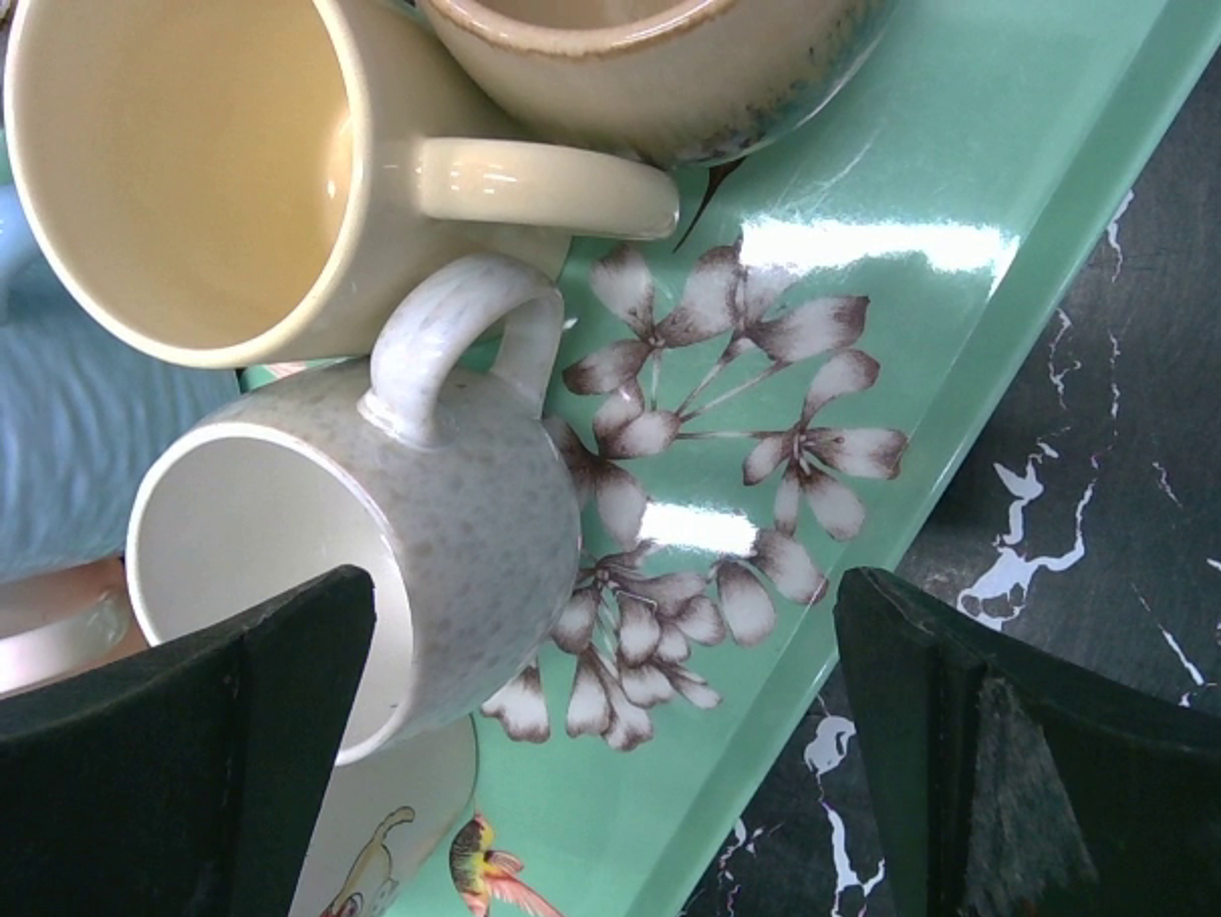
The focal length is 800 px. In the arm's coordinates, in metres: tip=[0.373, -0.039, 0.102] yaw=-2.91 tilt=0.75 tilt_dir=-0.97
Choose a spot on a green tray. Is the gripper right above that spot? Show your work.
Green tray: pixel (968, 265)
Spot straight below the gripper: (700, 497)
Offset right in the picture ≈ 0.066 m
Offset up in the picture ≈ 0.063 m
Picture right, in the arm's axes = (cos(yaw), sin(yaw)) = (cos(-2.91), sin(-2.91)) = (-0.973, -0.230)
Picture up, in the arm's axes = (-sin(yaw), cos(yaw)) = (0.230, -0.973)
Move = offset right × picture right + offset up × picture up = 0.066 × (-0.973, -0.230) + 0.063 × (0.230, -0.973) = (-0.050, -0.076) m
New position = tip + move = (0.373, -0.039) + (-0.050, -0.076) = (0.323, -0.115) m
Length of the move = √((-0.050)² + (-0.076)²) = 0.091 m
Lined up (within 0.02 m)? 0.091 ≥ 0.02, so no
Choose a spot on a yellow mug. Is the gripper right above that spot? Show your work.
Yellow mug: pixel (184, 182)
Spot straight below the gripper: (700, 497)
Offset right in the picture ≈ -0.111 m
Offset up in the picture ≈ 0.080 m
Picture right, in the arm's axes = (cos(yaw), sin(yaw)) = (cos(-2.91), sin(-2.91)) = (-0.973, -0.230)
Picture up, in the arm's axes = (-sin(yaw), cos(yaw)) = (0.230, -0.973)
Move = offset right × picture right + offset up × picture up = -0.111 × (-0.973, -0.230) + 0.080 × (0.230, -0.973) = (0.126, -0.052) m
New position = tip + move = (0.373, -0.039) + (0.126, -0.052) = (0.499, -0.091) m
Length of the move = √(0.126² + (-0.052)²) = 0.136 m
Lined up (within 0.02 m)? 0.136 ≥ 0.02, so no
